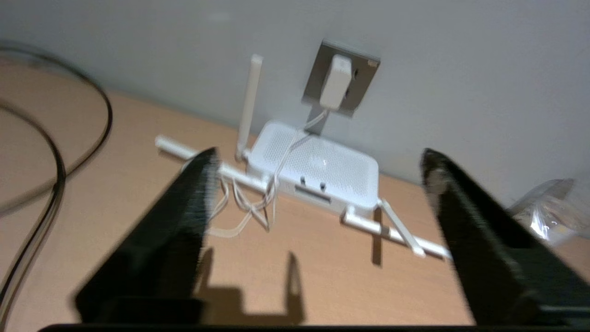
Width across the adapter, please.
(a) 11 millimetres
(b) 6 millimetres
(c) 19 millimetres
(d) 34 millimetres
(d) 34 millimetres

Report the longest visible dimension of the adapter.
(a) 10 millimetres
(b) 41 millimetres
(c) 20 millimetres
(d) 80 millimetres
(d) 80 millimetres

